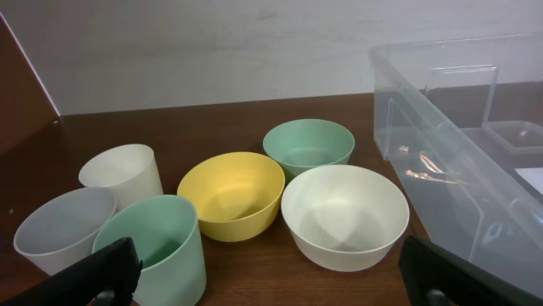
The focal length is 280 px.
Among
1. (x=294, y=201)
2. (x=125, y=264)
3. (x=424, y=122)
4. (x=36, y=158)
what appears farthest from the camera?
(x=36, y=158)

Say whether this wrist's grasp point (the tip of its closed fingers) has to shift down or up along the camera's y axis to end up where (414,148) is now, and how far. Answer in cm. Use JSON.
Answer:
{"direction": "up", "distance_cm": 3.9}

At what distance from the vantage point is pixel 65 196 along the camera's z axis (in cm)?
25.3

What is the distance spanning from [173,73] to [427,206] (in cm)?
53.3

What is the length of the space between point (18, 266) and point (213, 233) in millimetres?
220

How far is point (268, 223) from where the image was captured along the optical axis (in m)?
0.29

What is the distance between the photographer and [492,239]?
6.94 inches

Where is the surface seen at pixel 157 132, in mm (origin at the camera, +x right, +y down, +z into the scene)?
(-222, -42, 532)

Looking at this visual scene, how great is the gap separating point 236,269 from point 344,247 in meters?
0.11

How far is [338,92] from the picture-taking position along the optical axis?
1.965 ft

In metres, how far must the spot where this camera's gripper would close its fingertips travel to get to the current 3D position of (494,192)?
0.15

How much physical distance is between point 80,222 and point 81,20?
0.47 m

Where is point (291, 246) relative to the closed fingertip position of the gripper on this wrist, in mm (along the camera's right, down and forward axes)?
(21, 63, 192)

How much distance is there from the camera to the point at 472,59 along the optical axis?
15.12 inches

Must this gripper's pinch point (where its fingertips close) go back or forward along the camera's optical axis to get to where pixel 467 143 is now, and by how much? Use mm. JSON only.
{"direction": "forward", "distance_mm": 91}

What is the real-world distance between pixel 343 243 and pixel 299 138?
186 mm

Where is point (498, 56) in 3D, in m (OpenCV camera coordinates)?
(0.317, -0.136, 0.382)

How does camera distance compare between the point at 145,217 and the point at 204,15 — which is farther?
the point at 204,15

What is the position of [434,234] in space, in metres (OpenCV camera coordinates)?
(0.159, 0.079, 0.268)

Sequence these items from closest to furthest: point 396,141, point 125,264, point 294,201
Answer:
point 125,264 < point 294,201 < point 396,141

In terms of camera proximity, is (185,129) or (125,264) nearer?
(125,264)

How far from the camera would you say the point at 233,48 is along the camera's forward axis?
0.56 metres

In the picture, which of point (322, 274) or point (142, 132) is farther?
point (142, 132)

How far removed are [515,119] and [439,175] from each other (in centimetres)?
31.9

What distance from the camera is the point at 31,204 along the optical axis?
0.38 metres

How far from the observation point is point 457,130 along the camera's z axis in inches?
7.80

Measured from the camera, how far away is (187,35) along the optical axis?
54.6 centimetres
